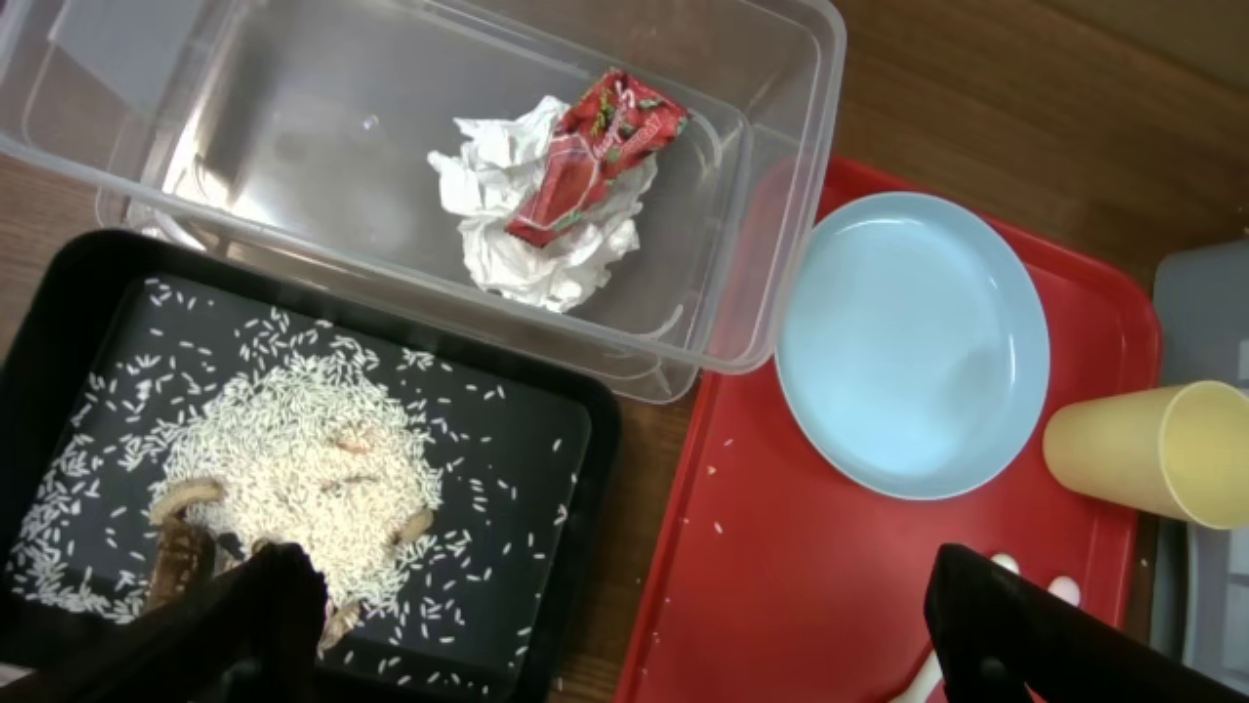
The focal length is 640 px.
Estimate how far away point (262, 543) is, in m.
0.310
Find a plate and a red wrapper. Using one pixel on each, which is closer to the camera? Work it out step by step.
Plate: pixel (912, 350), depth ≈ 39.4 cm
Red wrapper: pixel (627, 120), depth ≈ 35.4 cm
Comparison: 35.4 < 39.4
Closer: red wrapper
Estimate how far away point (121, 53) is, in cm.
28.5
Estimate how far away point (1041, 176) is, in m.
0.436
